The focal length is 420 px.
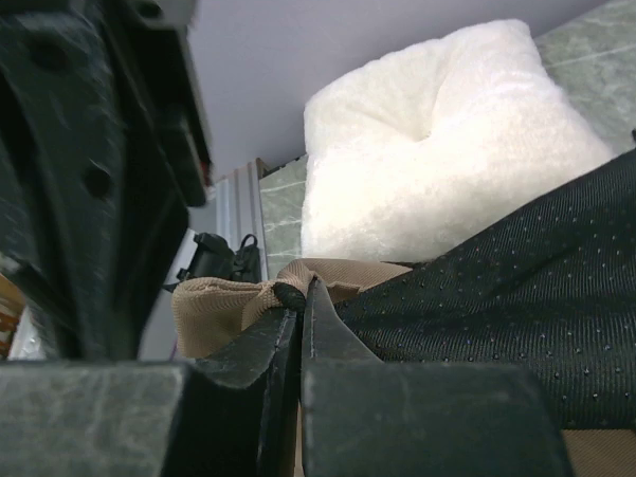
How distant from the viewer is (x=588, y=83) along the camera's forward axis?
0.55 meters

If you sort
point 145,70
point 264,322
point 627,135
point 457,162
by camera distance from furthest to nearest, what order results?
point 627,135 > point 457,162 > point 145,70 > point 264,322

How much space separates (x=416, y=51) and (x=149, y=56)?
1.748 ft

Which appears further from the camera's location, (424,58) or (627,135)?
(424,58)

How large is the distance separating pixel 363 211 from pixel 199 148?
0.31m

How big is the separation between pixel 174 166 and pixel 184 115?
1.9 centimetres

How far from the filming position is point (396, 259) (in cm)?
45.6

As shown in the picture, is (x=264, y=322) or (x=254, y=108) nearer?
(x=264, y=322)

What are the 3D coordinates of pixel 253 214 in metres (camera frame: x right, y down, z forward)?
(-0.110, -0.041, 0.710)

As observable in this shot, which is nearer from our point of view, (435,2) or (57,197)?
(57,197)

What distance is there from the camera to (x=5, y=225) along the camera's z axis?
0.11 metres

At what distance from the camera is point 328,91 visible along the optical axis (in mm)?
635

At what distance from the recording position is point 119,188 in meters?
0.12

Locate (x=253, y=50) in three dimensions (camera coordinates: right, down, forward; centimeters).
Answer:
(-9.7, -28.5, 62.5)

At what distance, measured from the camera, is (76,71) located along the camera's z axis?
0.09 metres

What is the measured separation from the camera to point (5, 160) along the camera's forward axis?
0.11 meters

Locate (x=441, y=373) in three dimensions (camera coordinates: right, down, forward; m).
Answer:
(0.010, 0.011, 0.034)

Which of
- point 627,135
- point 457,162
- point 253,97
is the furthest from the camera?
point 253,97

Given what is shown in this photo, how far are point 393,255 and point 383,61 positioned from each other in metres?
0.31

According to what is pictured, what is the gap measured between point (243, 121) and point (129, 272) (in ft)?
2.05

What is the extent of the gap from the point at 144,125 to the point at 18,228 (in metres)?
0.04

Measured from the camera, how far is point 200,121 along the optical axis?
0.483 ft

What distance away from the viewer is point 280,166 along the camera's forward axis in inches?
30.18
